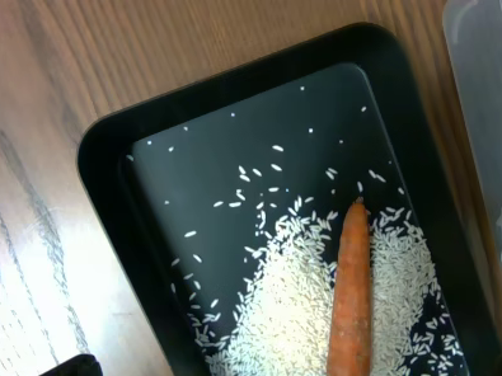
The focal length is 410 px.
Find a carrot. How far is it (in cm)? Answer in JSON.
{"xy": [351, 325], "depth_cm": 25.6}
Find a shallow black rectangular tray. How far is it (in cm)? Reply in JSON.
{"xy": [357, 50], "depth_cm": 25.0}
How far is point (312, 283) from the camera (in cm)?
27.4
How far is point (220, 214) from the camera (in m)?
0.26
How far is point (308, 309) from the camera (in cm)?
27.5
